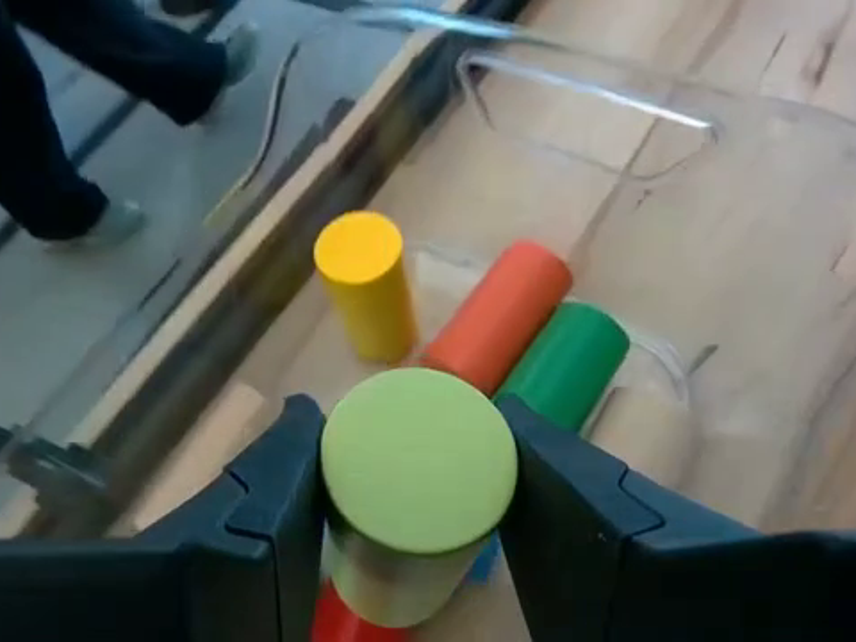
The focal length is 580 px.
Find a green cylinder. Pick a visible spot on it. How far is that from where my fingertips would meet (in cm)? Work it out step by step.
Where the fingertips would meet: pixel (403, 428), depth ≈ 11.0 cm
Green cylinder: pixel (560, 377), depth ≈ 19.2 cm
Ahead = object depth - fingertip depth = 19.2 - 11.0 = 8.2 cm
Right of the fingertips ≈ 6.0 cm
Down from the fingertips ≈ -0.2 cm
Straight-line distance = √(ahead² + right² + down²) = √(8.2² + 6.0² + (-0.2)²) = 10.2 cm
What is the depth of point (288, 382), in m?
0.24
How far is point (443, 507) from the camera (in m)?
0.08
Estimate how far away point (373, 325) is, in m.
0.21
